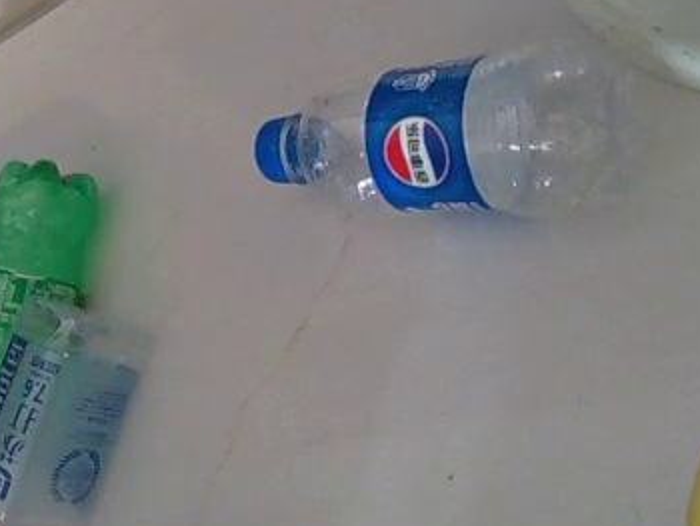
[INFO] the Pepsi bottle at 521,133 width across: 0.053 m
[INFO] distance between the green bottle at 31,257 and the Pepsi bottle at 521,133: 0.281 m
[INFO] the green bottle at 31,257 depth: 0.430 m
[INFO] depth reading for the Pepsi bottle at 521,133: 0.264 m
